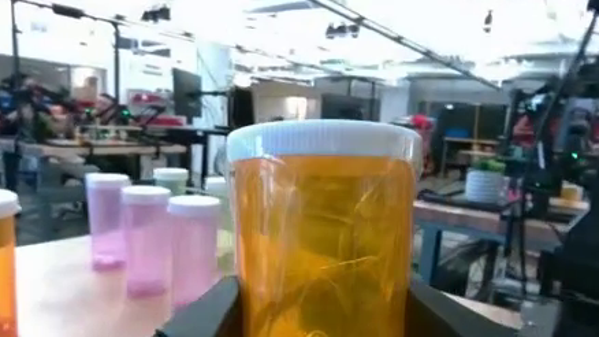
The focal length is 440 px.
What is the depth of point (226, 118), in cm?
396.8
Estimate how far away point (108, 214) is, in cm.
29.1
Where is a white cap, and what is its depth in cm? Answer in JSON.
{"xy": [322, 140], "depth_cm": 8.7}
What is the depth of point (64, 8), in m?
4.256
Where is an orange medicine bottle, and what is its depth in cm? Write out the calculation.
Pixel: (320, 288)
Edge pixels: (244, 292), (406, 292)
Apparent size = 406 - 244 = 162 px
Real size ~ 3.5 cm
Depth = focal length * real size / apparent size = 440 * 3.5 / 162 = 9.5 cm
